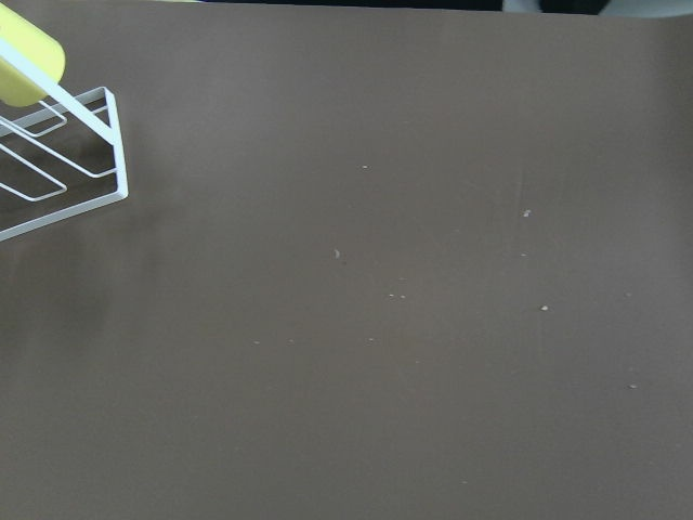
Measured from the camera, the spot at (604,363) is 0.382 m away.
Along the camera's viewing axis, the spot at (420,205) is 0.446 m out.
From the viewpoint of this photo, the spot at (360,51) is 0.505 m away.
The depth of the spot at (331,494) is 0.391 m.
